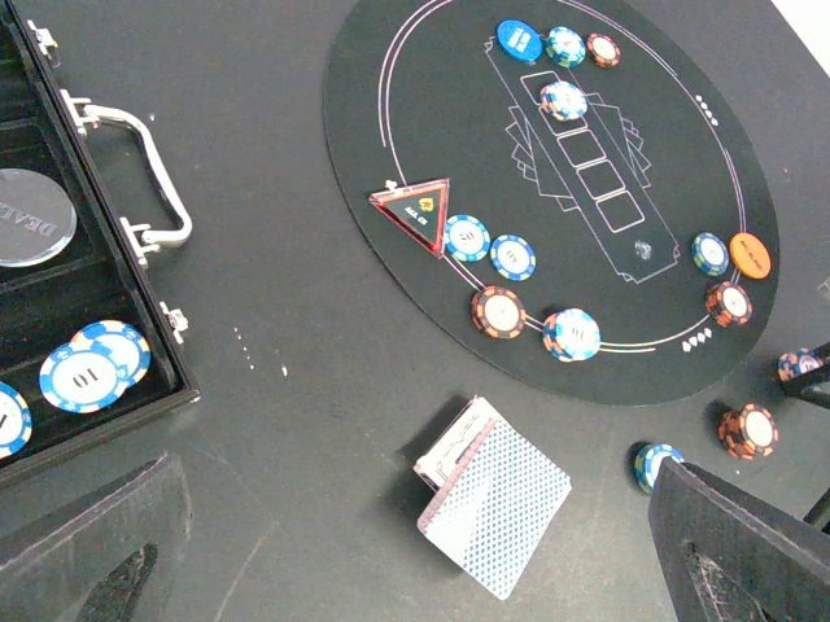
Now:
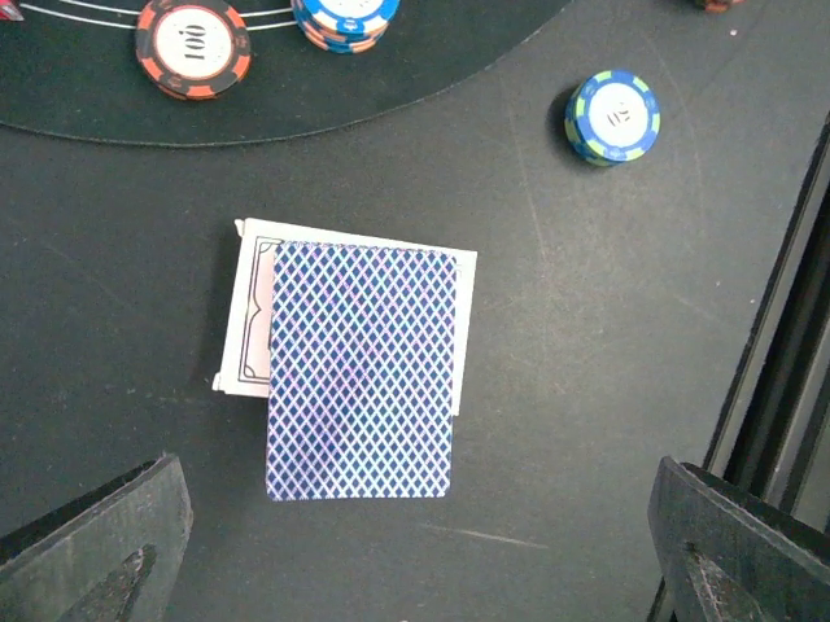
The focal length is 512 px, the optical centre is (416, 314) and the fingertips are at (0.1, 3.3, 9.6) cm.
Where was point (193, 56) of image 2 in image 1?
[498, 317]
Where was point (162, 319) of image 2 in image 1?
[404, 413]
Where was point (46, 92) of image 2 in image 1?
[427, 287]
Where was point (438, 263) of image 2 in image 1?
[561, 478]
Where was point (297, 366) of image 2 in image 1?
[473, 479]
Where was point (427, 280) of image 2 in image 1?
[552, 481]
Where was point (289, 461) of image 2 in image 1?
[441, 524]
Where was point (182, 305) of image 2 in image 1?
[416, 412]
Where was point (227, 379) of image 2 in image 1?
[427, 463]
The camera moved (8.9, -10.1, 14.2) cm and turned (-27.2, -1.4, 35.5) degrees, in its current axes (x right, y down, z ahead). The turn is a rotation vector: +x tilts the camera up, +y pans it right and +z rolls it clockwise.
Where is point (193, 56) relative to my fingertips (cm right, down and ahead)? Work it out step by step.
Same point in image 1: (498, 317)
Lens distortion: small
Corrected for the turn = (498, 317) rotated by (27.2, 1.4, -35.5) degrees = (426, 8)
Shift in x = 426 - 193 = 233 px
Pixels from centre = 426 - 416 = 10 px
Depth = (focal length · move right - pixels from centre · move ahead) / shift = (512 · 8.9 - 10 · 14.2) / 233 = (4556.8 - 142) / 233 = 4414.8 / 233 = 18.9 cm
Right of the camera ≈ -8.4 cm
Down from the camera ≈ -9.6 cm
From the fingertips = (right, down, depth) - fingertips = (-8.4, -9.6, 18.9) - (0.1, 3.3, 9.6) = (-8.5, -12.9, 9.3) cm
Between the fingers? no
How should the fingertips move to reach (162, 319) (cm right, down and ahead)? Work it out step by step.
Same point in image 1: (404, 413)
Lens distortion: small
Corrected for the turn = (404, 413) rotated by (27.2, 1.4, -35.5) degrees = (401, 165)
Shift in x = 401 - 162 = 239 px
Pixels from centre = 401 - 416 = -15 px
Depth = (focal length · move right - pixels from centre · move ahead) / shift = (512 · 8.9 - (-15) · 14.2) / 239 = (4556.8 - (-213)) / 239 = 4769.8 / 239 = 20.0 cm
Right of the camera = (x - centre x) · depth / focal length = (162 - 416) · 20.0 / 512 = -9.9 cm
Down from the camera = (y - centre y) · depth / focal length = (319 - 314) · 20.0 / 512 = 0.2 cm
From the fingertips = (right, down, depth) - fingertips = (-9.9, 0.2, 20.0) - (0.1, 3.3, 9.6) = (-10.0, -3.1, 10.4) cm
Between the fingers? no
